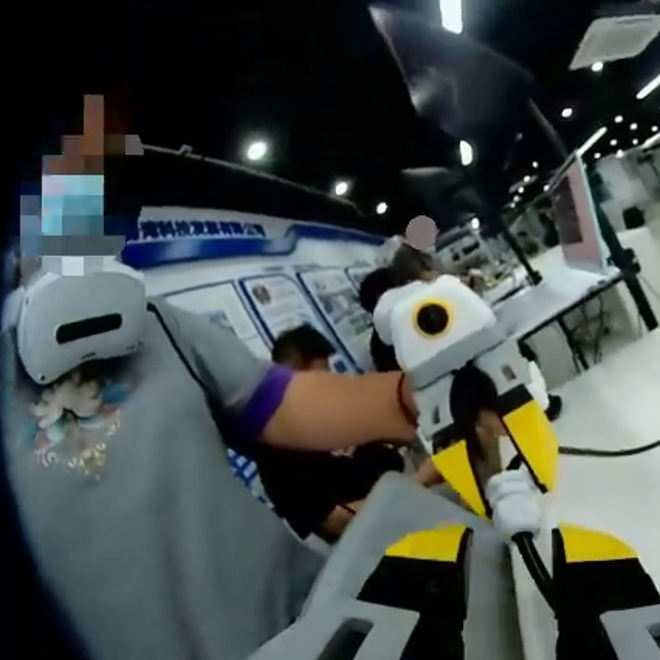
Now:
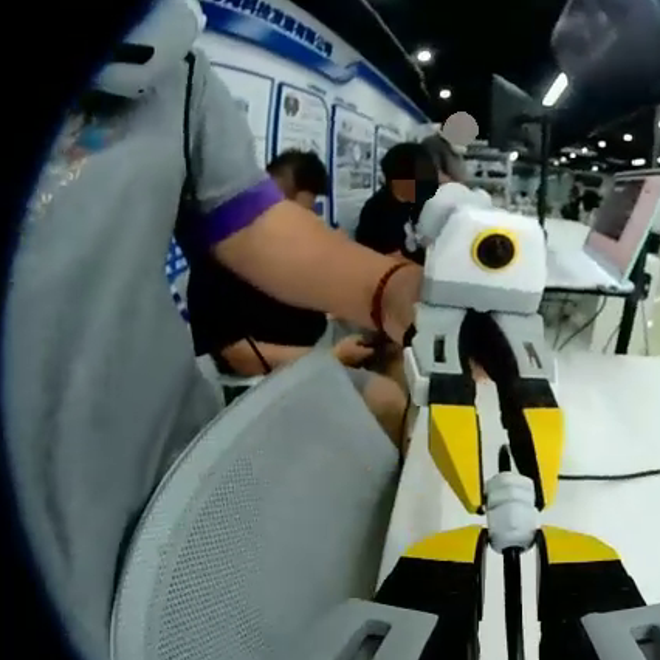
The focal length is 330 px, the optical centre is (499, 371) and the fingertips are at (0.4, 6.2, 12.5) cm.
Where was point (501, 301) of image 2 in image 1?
[468, 350]
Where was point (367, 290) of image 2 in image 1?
[392, 404]
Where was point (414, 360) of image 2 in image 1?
[422, 434]
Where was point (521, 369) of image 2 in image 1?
[499, 389]
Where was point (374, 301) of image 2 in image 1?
[402, 410]
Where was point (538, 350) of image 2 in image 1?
[513, 366]
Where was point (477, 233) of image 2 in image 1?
[411, 315]
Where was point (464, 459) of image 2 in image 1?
[463, 483]
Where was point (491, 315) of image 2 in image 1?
[472, 364]
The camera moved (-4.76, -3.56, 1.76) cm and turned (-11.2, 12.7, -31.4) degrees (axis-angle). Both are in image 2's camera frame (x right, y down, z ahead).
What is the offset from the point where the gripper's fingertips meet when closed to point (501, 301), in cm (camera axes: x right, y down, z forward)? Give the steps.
In image 1: (468, 350)
Lens distortion: small
With the camera's turn undone = (468, 350) rotated by (11.2, -12.7, 31.4) degrees = (428, 249)
Disparity in x = 428 − 501 = -73 px
Pixels from centre = 428 − 499 = -71 px
Depth = (focal length × move right − pixels from centre × move ahead) / disparity = (330 × (-4.76) − (-71) × 1.76) / (-73) = (-1570.8 − (-124.96)) / (-73) = -1445.84 / (-73) = 19.8 cm
Right of the camera = (x − centre x) × depth / focal length = (501 − 499) × 19.8 / 330 = 0.1 cm
Down from the camera = (y − centre y) × depth / focal length = (301 − 371) × 19.8 / 330 = -4.2 cm
Offset = (right, down, depth) − fingertips = (0.1, -4.2, 19.8) − (0.4, 6.2, 12.5) = (-0.3, -10.4, 7.3) cm
If I closed now, would that point be between the fingertips? no
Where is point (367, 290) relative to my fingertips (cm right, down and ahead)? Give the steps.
In image 1: (392, 404)
Lens distortion: too large to triangulate
Depth ≈ 29.2 cm
Right of the camera ≈ -12.6 cm
Down from the camera ≈ -7.8 cm
Offset = (right, down, depth) − fingertips = (-12.6, -7.8, 29.2) − (0.4, 6.2, 12.5) = (-13.0, -14.0, 16.7) cm
If I closed now, would that point be between the fingertips? no
